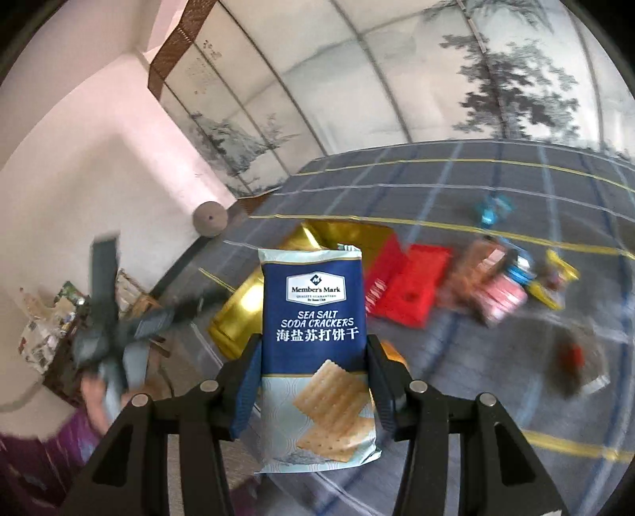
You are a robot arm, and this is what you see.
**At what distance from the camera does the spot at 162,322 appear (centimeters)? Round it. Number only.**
16

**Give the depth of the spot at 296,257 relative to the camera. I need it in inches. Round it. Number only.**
5

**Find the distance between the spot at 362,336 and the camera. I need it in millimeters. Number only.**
103

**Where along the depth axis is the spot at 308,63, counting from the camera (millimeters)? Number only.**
852

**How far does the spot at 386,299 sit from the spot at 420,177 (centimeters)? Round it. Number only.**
29

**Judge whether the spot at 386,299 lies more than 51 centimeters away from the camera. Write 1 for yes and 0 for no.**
0

